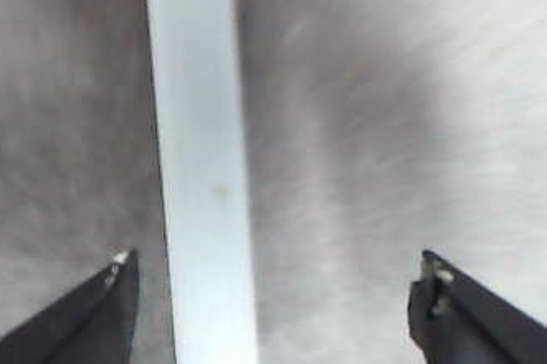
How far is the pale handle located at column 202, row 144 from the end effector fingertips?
Approximately 2 in.
